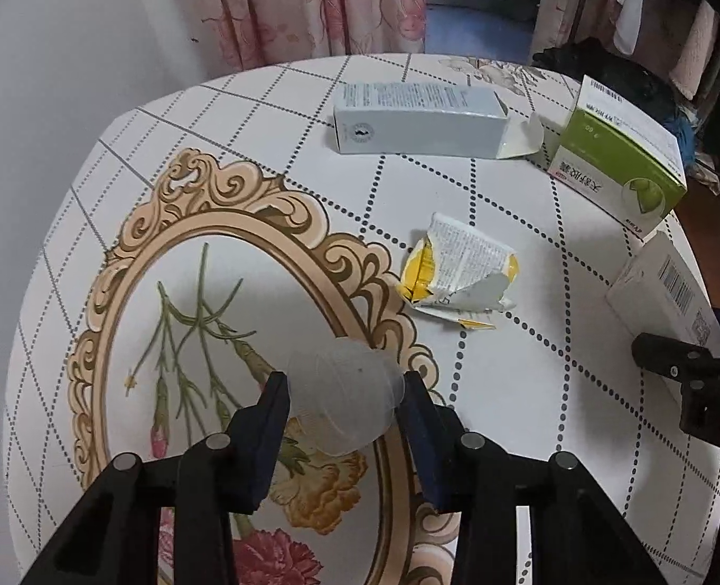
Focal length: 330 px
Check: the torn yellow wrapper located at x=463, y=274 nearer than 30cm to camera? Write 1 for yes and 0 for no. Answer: 1
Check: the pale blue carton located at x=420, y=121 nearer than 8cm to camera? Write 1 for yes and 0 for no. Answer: 0
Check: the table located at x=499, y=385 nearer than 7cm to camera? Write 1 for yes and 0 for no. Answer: 0
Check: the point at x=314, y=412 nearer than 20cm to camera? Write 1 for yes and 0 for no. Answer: 1
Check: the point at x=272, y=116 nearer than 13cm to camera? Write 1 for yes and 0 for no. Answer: 0
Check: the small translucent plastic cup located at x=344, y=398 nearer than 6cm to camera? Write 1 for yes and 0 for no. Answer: 0
